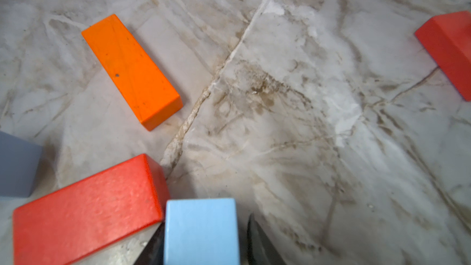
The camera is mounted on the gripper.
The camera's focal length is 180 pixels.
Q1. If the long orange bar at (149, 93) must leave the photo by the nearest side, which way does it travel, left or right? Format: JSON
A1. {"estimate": "left"}

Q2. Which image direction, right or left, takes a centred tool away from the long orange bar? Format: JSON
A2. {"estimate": "right"}

